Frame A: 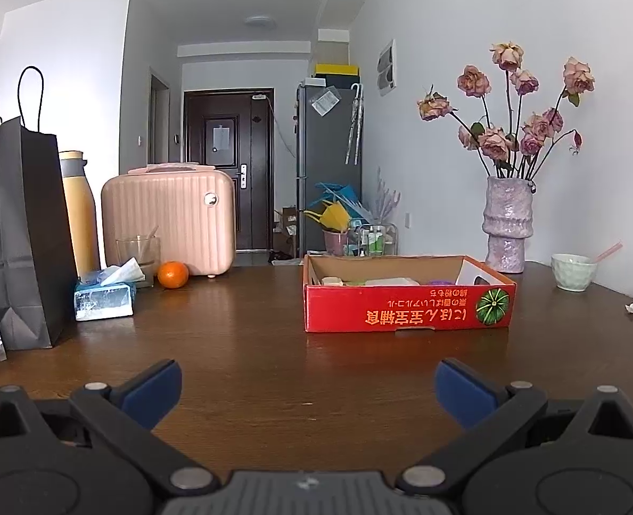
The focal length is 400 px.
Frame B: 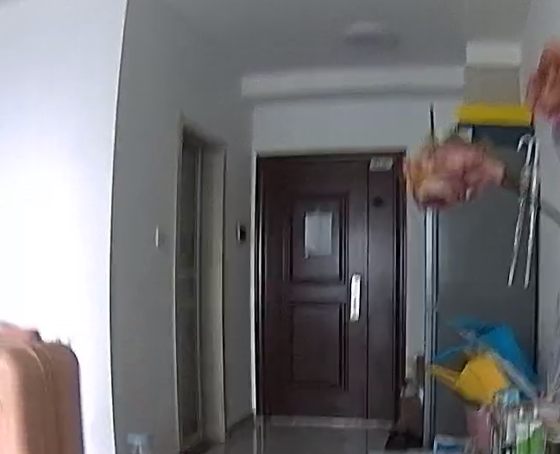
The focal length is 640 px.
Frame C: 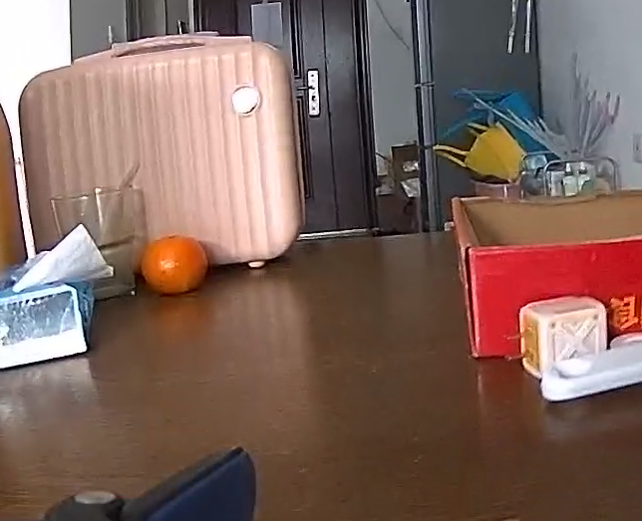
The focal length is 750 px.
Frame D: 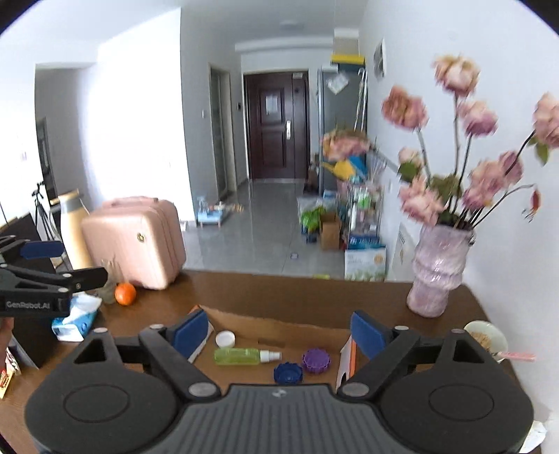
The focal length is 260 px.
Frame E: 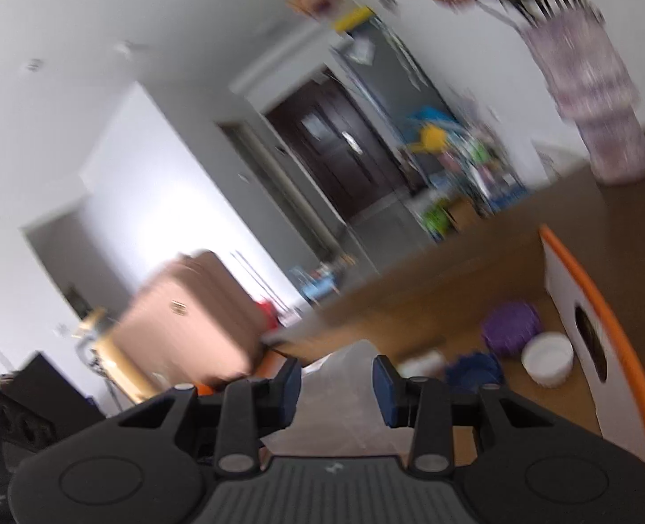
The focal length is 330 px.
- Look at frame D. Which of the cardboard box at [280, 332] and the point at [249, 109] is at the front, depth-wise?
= cardboard box at [280, 332]
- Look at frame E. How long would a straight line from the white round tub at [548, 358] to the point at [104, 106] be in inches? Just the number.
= 131.8
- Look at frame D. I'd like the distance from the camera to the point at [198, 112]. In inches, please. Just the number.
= 106.5
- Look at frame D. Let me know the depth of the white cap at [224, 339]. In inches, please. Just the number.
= 19.9
